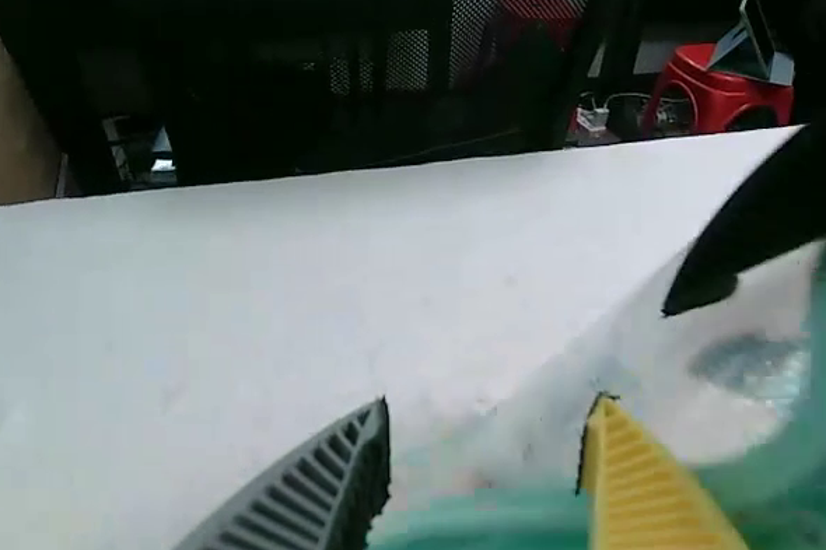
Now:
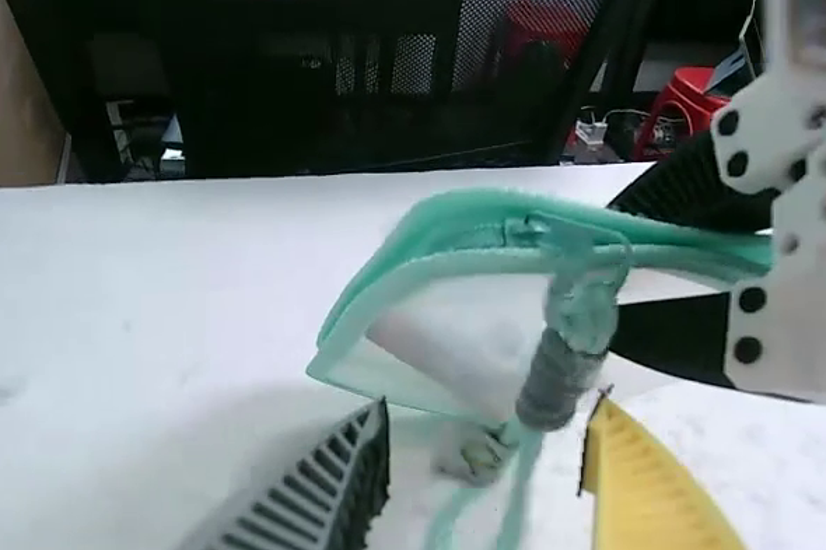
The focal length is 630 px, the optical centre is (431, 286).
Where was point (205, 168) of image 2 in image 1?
[197, 176]
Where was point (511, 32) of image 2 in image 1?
[505, 22]
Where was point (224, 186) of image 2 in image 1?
[220, 197]
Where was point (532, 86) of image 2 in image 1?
[530, 74]
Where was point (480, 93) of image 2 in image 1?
[477, 85]
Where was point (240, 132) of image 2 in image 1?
[234, 140]
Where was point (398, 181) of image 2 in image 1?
[397, 180]
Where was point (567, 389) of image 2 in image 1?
moved
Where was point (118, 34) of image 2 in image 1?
[109, 49]
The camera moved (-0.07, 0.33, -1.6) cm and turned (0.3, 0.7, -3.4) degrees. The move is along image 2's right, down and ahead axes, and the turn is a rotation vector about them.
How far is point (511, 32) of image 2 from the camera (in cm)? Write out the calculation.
Same point in image 1: (505, 22)
Lens distortion: small
Without the rotation = (505, 22) rotated by (-0.3, -0.7, 3.4) degrees = (512, 31)
Parallax in x = 512 - 511 = 1 px, too small to triangulate
Estimated depth ≈ 61.7 cm
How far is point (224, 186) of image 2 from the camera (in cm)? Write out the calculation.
Same point in image 1: (220, 197)
Lens distortion: small
Without the rotation = (220, 197) rotated by (-0.3, -0.7, 3.4) degrees = (217, 187)
Parallax in x = 217 - 224 = -7 px, too small to triangulate
Estimated depth ≈ 51.5 cm
